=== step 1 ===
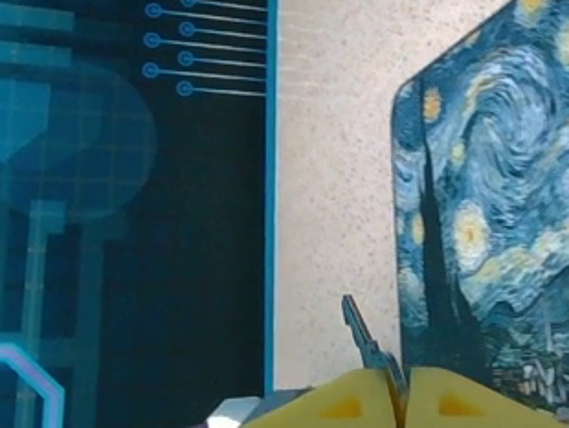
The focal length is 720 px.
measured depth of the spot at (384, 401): 8.3 cm
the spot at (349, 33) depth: 57.0 cm
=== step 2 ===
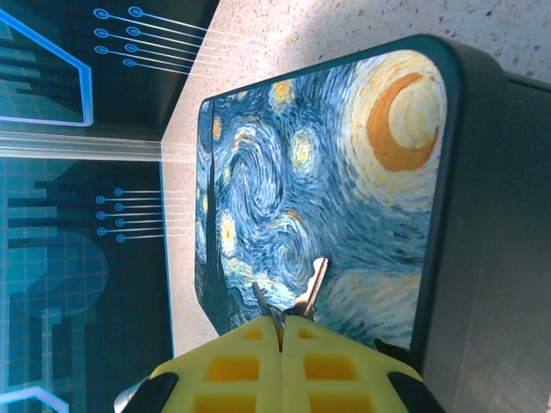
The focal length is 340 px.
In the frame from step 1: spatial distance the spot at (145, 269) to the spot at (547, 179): 67.1 cm
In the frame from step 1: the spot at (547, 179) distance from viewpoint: 18.9 cm
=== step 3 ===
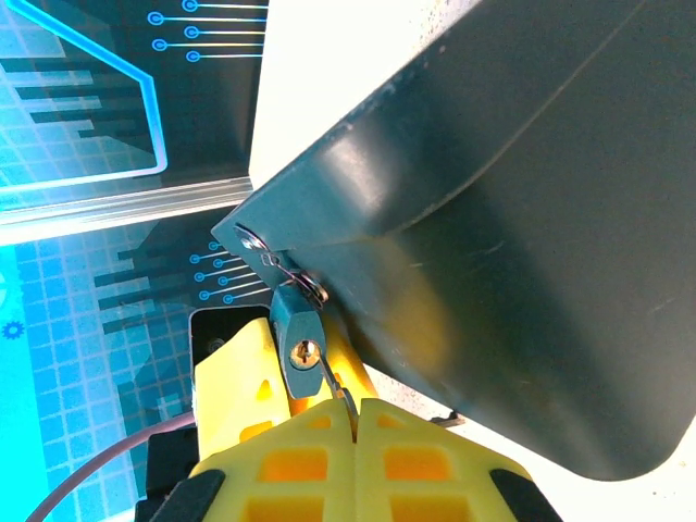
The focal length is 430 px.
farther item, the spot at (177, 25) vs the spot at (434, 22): the spot at (177, 25)
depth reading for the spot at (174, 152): 71.4 cm
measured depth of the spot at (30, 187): 67.3 cm
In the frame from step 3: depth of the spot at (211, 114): 65.9 cm
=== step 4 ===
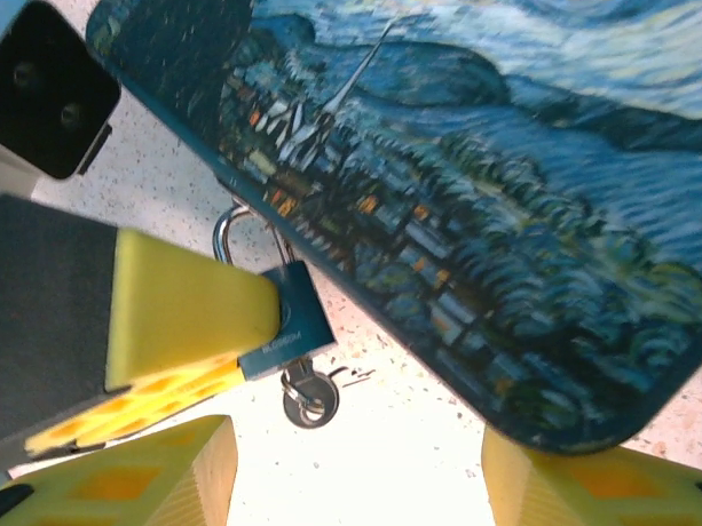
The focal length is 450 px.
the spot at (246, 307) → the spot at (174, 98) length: 5.4 cm
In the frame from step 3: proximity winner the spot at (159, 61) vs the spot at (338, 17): the spot at (338, 17)
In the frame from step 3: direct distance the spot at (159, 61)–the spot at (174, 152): 19.4 cm
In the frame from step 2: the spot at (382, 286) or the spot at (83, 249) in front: the spot at (382, 286)
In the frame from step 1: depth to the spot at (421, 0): 44.3 cm
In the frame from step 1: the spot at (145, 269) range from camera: 82.0 cm
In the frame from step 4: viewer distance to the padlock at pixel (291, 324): 11.2 cm
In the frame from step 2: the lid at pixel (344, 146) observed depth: 8.8 cm
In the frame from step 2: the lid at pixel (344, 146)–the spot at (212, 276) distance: 12.8 cm
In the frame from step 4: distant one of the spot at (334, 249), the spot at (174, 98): the spot at (174, 98)
